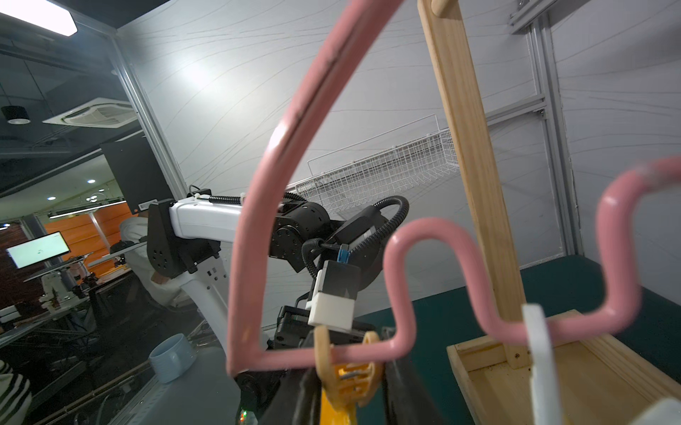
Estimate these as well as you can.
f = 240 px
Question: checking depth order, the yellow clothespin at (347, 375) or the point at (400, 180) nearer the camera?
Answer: yellow clothespin at (347, 375)

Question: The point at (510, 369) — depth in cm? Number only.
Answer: 42.1

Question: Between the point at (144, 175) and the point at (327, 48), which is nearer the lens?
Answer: point at (327, 48)

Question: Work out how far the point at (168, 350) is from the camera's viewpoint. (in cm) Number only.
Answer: 72.4

